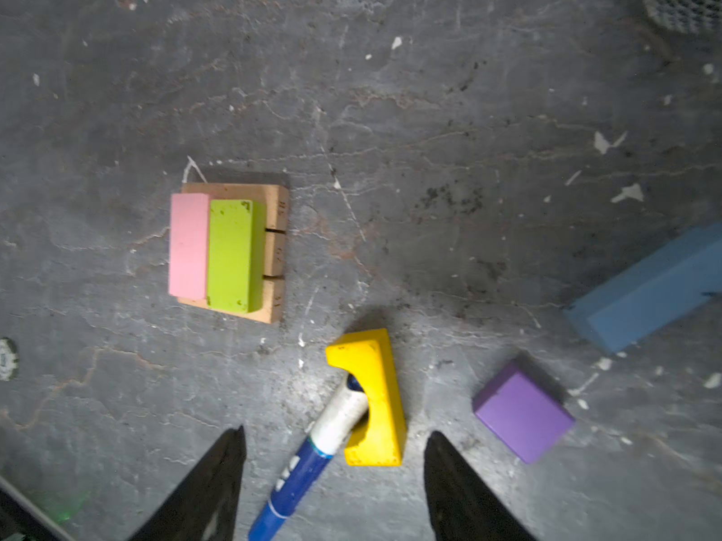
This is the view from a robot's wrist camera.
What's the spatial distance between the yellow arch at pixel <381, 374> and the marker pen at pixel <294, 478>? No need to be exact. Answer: 9 cm
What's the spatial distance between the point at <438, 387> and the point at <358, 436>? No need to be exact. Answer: 5 cm
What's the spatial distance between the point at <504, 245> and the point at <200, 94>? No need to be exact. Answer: 22 cm
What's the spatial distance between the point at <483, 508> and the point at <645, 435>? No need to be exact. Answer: 13 cm
